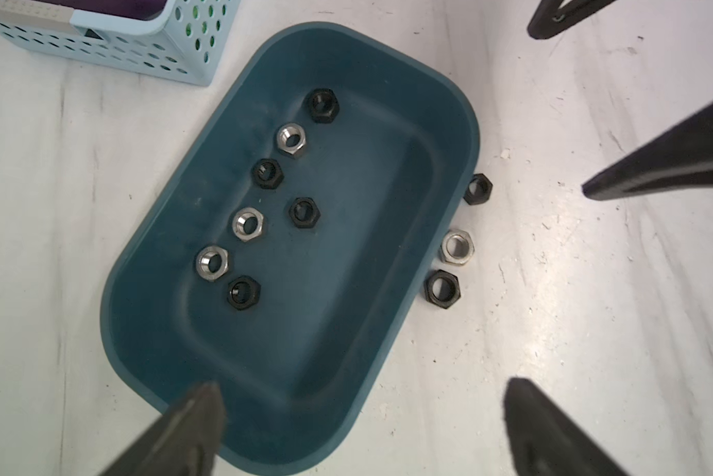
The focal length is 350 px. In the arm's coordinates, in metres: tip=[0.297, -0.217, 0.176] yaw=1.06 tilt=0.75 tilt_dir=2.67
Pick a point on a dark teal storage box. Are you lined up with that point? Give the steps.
Dark teal storage box: at (323, 346)
Where the gripper would land if lowered straight down: (355, 336)
Gap right in the image ≈ -0.023 m
Gap up in the image ≈ -0.006 m
Image right, in the arm's axes = (cos(yaw), sin(yaw)) = (cos(1.06), sin(1.06)) = (0.489, 0.872)
Image up, in the arm's axes = (-sin(yaw), cos(yaw)) = (-0.872, 0.489)
Move = gap right · image right + gap up · image up = -0.023 · (0.489, 0.872) + (-0.006) · (-0.872, 0.489) = (-0.006, -0.023) m
New position = tip + move = (0.297, -0.217) + (-0.006, -0.023) = (0.291, -0.240) m
Length of the move = √((-0.006)² + (-0.023)²) = 0.024 m
Lined up (within 0.02 m)? 0.024 ≥ 0.02, so no
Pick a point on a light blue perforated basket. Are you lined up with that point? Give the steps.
Light blue perforated basket: at (55, 23)
Where the gripper would land if lowered straight down: (355, 336)
Gap right in the image ≈ -0.194 m
Gap up in the image ≈ 0.188 m
Image right, in the arm's axes = (cos(yaw), sin(yaw)) = (cos(1.06), sin(1.06)) = (0.489, 0.872)
Image up, in the arm's axes = (-sin(yaw), cos(yaw)) = (-0.872, 0.489)
Move = gap right · image right + gap up · image up = -0.194 · (0.489, 0.872) + 0.188 · (-0.872, 0.489) = (-0.259, -0.077) m
New position = tip + move = (0.297, -0.217) + (-0.259, -0.077) = (0.038, -0.294) m
Length of the move = √((-0.259)² + (-0.077)²) = 0.270 m
Lined up (within 0.02 m)? 0.270 ≥ 0.02, so no
